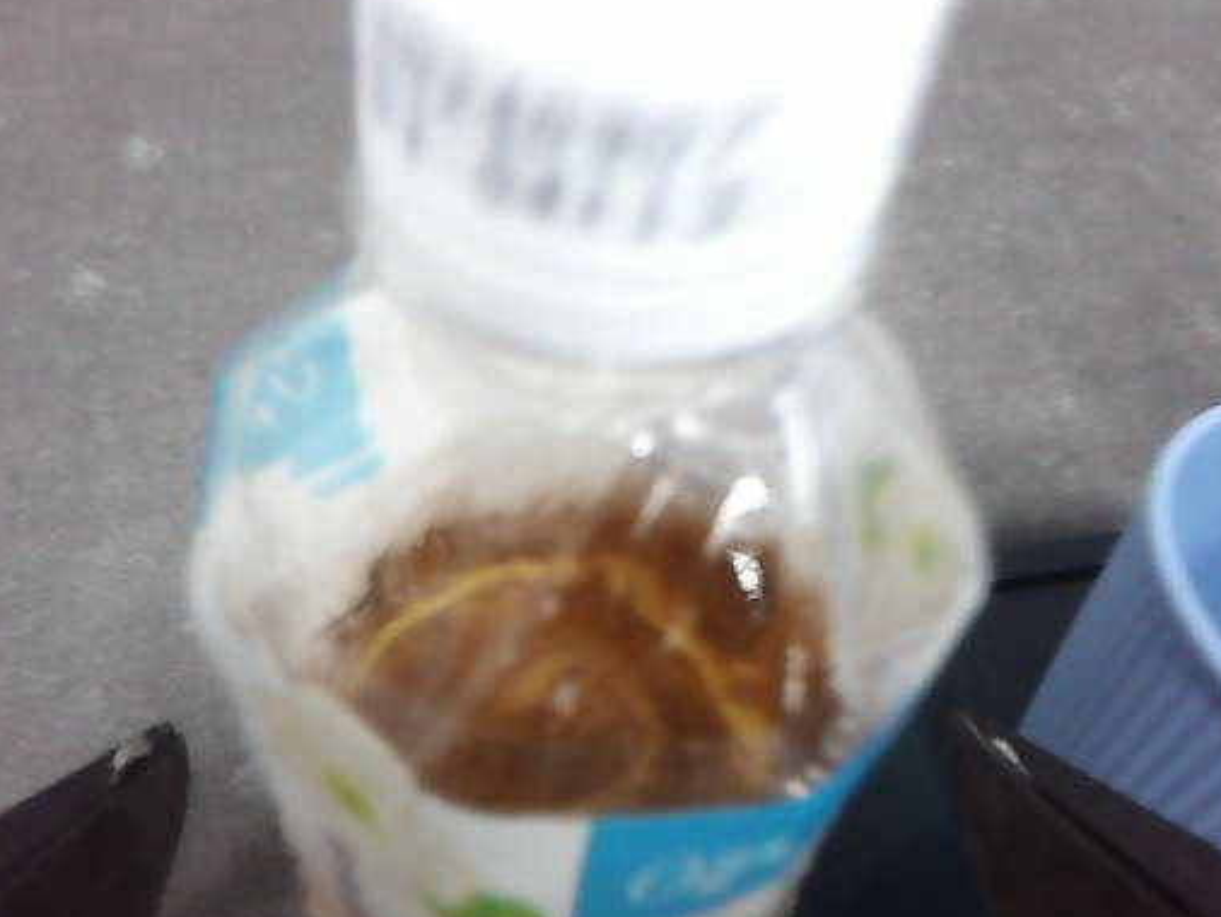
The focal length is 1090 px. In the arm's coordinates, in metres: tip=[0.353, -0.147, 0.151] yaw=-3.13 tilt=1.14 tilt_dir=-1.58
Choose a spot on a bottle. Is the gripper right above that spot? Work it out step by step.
Bottle: at (589, 633)
Spot straight below the gripper: (577, 778)
Offset right in the image ~ 0.001 m
Offset up in the image ~ 0.022 m
Image right, in the arm's axes = (cos(yaw), sin(yaw)) = (cos(-3.13), sin(-3.13)) = (-1.000, -0.012)
Image up, in the arm's axes = (-sin(yaw), cos(yaw)) = (0.012, -1.000)
Move = offset right * image right + offset up * image up = 0.001 * (-1.000, -0.012) + 0.022 * (0.012, -1.000) = (-0.001, -0.022) m
New position = tip + move = (0.353, -0.147) + (-0.001, -0.022) = (0.352, -0.169) m
Distance to move = sqrt((-0.001)**2 + (-0.022)**2) = 0.022 m
Lined up (within 0.02 m)? 0.022 >= 0.02, so no
